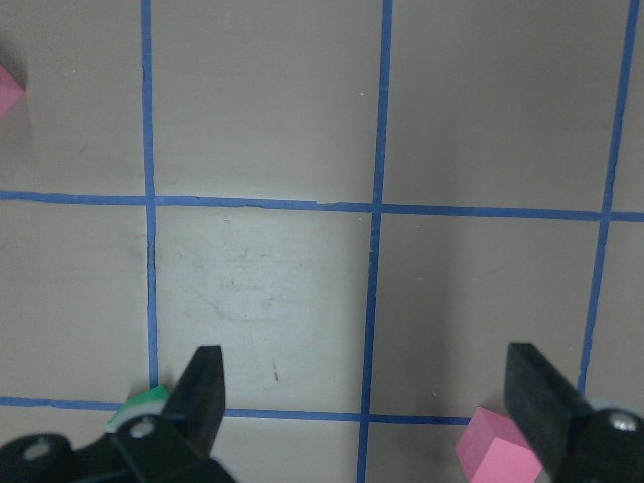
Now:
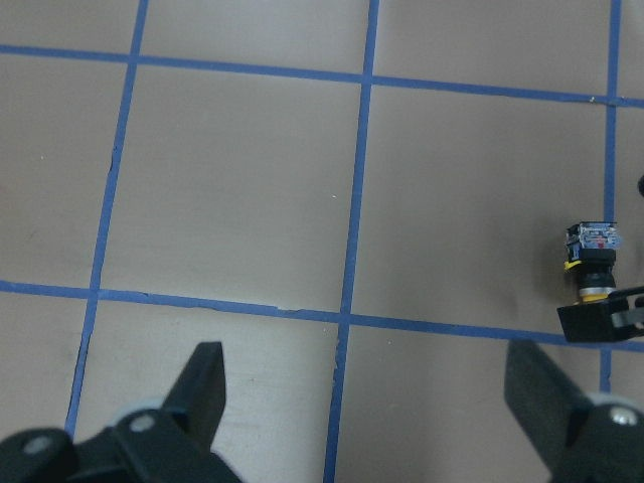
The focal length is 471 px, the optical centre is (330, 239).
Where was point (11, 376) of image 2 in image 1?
[93, 275]
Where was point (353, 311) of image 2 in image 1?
[385, 201]
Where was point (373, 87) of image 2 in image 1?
out of view
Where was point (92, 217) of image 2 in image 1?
[134, 129]
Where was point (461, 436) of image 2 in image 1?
[478, 299]
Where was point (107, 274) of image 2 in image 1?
[159, 182]
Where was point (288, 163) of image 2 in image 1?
[316, 62]
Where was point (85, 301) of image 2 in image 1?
[143, 207]
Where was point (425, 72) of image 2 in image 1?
out of view
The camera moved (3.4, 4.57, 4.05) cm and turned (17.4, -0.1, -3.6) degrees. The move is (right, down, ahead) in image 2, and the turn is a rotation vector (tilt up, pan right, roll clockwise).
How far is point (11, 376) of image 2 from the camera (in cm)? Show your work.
In image 1: (93, 275)
Lens distortion: small
Corrected for the turn = (93, 275) rotated by (-17.4, 0.1, 3.6) degrees = (71, 410)
Disparity in x = 71 - 11 = 60 px
Pixels from centre = 71 - 330 = -259 px
Depth = (focal length * move right - pixels from centre * move ahead) / disparity = (471 * 3.4 - (-259) * 4.05) / 60 = (1601.4 - (-1048.95)) / 60 = 2650.35 / 60 = 44.2 cm
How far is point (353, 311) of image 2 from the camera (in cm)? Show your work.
In image 1: (385, 201)
Lens distortion: small
Corrected for the turn = (385, 201) rotated by (-17.4, 0.1, 3.6) degrees = (385, 350)
Disparity in y = 350 - 311 = 39 px
Pixels from centre = 350 - 239 = 111 px
Depth = (focal length * move down - pixels from centre * move ahead) / disparity = (471 * 4.57 - 111 * 4.05) / 39 = (2152.47 - 449.55) / 39 = 1702.92 / 39 = 43.7 cm
